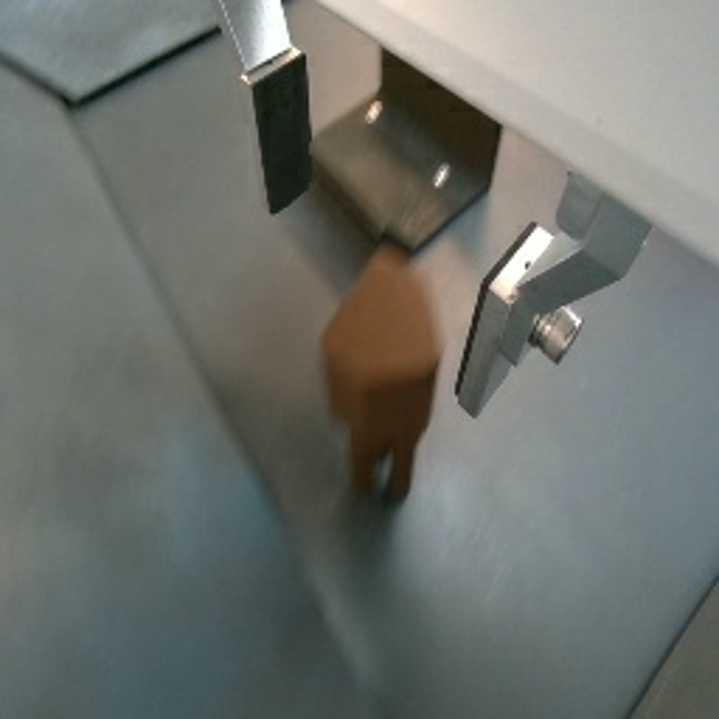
Please tell me the depth of the surface at (313, 551) as seen from the camera. I need it in centimetres. 22.0
Quick check: how far is the surface at (700, 388) from the surface at (141, 155) (centimetres)? 41.1
How far does the surface at (700, 388) lie from the point of view of this shot (centimetres)? 24.5
quick check: the surface at (141, 155) or the surface at (425, 436) closer to cam? surface at (425, 436)
Depth to the surface at (96, 94), please. I need it in centimetres. 40.0
Quick check: how far is the surface at (594, 652) from the surface at (96, 94) (centimetres)? 49.0
How far does the camera sit from the surface at (594, 652) (centimetres)? 19.5
The surface at (605, 557) is how far from the camera (centimetres)? 21.1
